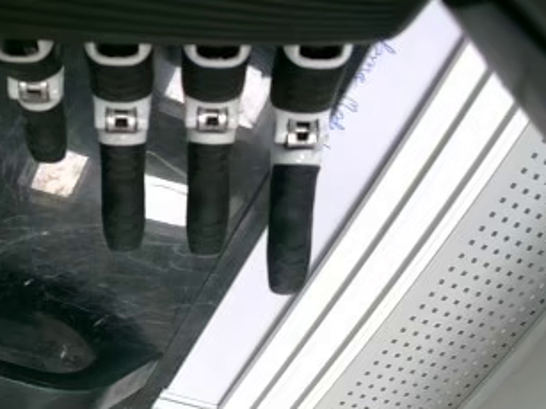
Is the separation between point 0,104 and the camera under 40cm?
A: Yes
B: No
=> A: Yes
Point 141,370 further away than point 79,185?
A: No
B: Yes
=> B: Yes
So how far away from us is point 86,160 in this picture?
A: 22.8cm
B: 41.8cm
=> A: 22.8cm
